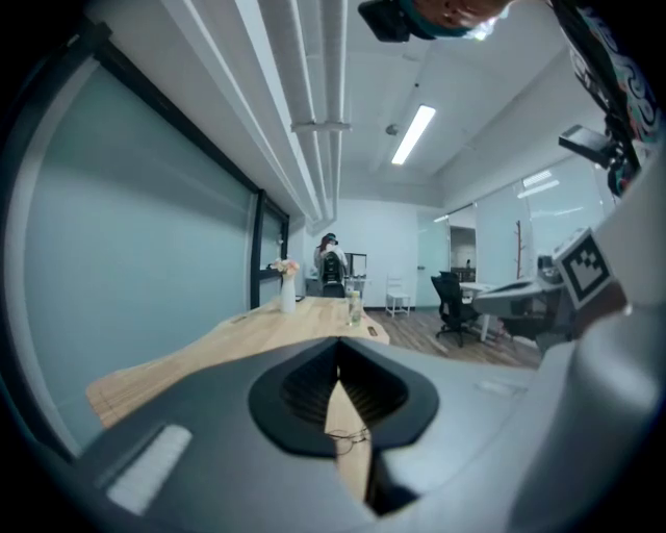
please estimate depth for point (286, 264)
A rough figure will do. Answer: 90 cm, roughly.
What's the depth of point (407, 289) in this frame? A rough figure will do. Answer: 340 cm, roughly.
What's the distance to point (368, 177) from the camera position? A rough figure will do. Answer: I'd estimate 342 cm.
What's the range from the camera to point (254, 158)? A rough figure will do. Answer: Point (254, 158) sits about 94 cm away.
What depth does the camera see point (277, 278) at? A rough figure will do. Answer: I'd say 227 cm.
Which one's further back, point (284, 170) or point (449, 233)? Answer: Point (449, 233), I'd say.
